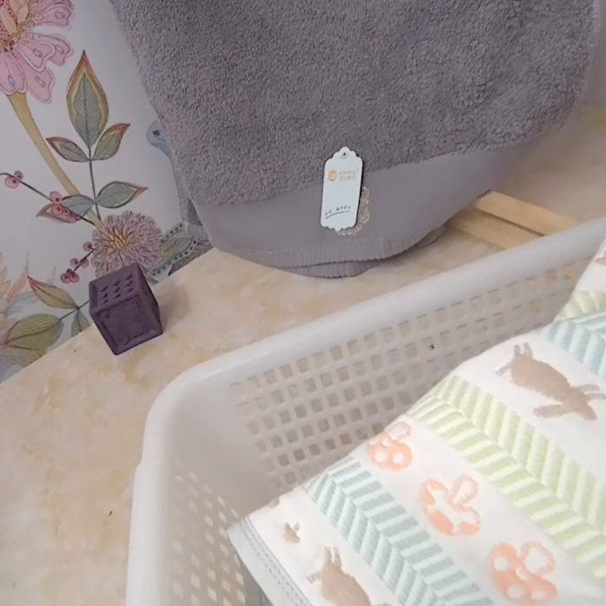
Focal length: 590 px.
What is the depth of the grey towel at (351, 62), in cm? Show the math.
True size ≈ 35.9 cm
Edges: (138, 62), (589, 62)
Apparent size = 589 - 138 = 451 px
Depth = focal length · true size / apparent size = 590 · 35.9 / 451 = 47.0 cm
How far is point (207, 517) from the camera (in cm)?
32.7
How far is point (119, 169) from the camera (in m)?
0.668
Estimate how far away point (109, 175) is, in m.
0.666
